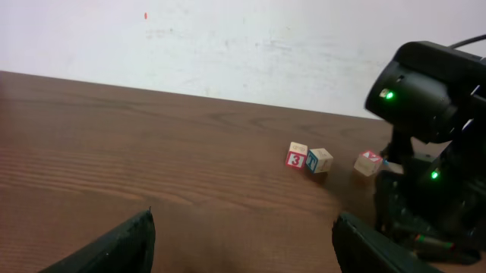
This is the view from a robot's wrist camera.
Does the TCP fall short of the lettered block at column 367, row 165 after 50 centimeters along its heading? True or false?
False.
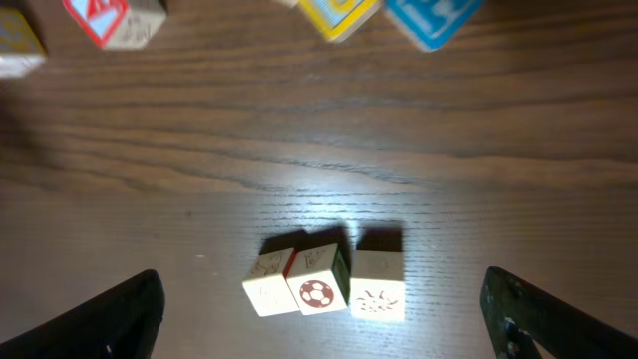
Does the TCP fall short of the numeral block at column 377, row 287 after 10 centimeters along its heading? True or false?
False.
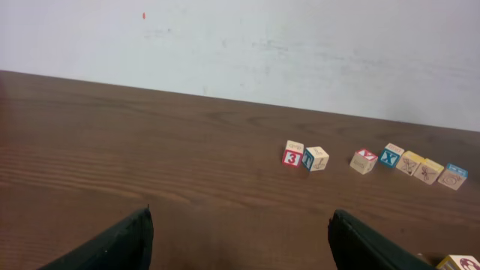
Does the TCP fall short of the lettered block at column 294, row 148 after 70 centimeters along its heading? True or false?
False.
